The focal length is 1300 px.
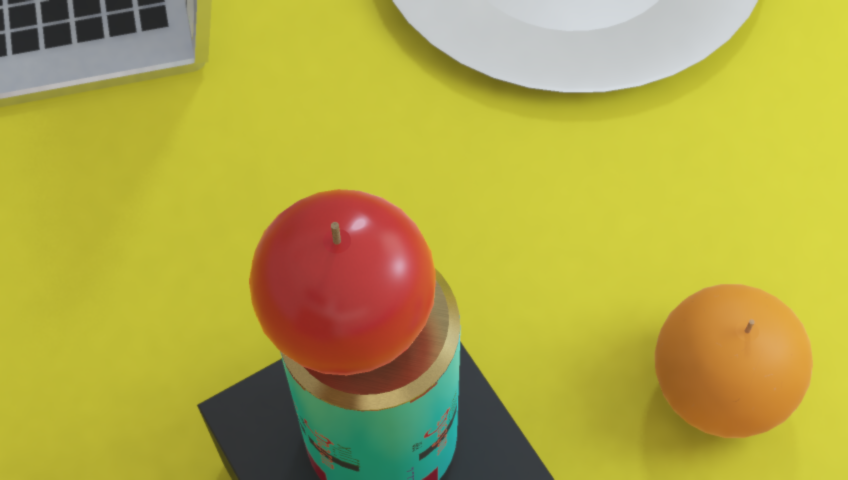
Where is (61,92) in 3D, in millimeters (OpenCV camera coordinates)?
(-211, -86, 758)

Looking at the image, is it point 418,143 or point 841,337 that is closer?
point 841,337

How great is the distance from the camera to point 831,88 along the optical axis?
0.76 m

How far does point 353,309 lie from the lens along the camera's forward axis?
411mm

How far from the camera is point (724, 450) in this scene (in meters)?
0.66

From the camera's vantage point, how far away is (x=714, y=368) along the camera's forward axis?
0.61 meters

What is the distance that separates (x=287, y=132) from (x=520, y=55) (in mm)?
143

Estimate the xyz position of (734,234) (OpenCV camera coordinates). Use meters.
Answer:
(0.170, -0.003, 0.714)

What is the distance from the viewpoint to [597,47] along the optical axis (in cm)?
76.3

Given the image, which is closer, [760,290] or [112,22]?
[760,290]

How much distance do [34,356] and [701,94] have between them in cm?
40.1

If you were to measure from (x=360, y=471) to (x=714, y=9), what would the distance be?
397 millimetres

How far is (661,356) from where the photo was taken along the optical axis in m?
0.63

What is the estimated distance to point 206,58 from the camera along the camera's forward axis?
76.0cm

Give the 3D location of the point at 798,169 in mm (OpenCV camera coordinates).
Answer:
(211, -40, 734)

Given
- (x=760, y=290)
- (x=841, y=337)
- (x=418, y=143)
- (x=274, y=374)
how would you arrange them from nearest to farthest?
(x=274, y=374), (x=760, y=290), (x=841, y=337), (x=418, y=143)

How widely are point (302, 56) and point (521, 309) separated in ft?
0.68

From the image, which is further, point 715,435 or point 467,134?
point 467,134

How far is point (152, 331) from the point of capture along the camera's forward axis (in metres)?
0.69

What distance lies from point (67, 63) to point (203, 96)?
0.266 feet

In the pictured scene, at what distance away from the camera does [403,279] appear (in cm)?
41.8

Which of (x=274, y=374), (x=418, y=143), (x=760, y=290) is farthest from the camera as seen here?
(x=418, y=143)

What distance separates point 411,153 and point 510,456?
230 millimetres
